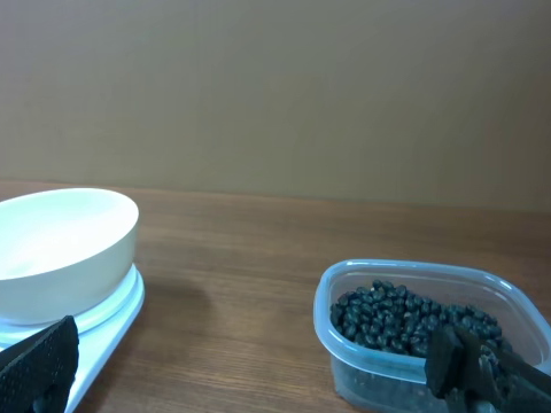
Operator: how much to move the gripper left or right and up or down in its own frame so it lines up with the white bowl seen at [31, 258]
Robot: 24.0 cm to the left; 14.0 cm down
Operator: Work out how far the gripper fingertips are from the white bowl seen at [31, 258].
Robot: about 37.8 cm
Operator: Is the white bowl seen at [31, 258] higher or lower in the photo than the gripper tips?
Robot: higher
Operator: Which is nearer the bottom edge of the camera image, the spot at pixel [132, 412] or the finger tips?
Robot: the spot at pixel [132, 412]
